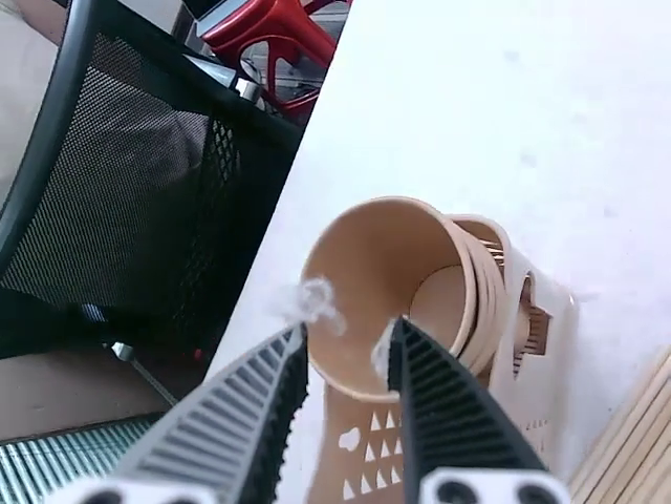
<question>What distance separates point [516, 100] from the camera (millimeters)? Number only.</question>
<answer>334</answer>
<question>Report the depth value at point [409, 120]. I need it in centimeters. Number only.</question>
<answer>39.2</answer>
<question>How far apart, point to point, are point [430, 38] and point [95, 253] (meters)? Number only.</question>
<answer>0.472</answer>
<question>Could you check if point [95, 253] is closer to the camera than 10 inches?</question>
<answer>Nope.</answer>
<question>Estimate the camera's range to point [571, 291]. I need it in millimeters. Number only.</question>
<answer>284</answer>
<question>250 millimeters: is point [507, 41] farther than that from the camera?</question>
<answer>Yep.</answer>
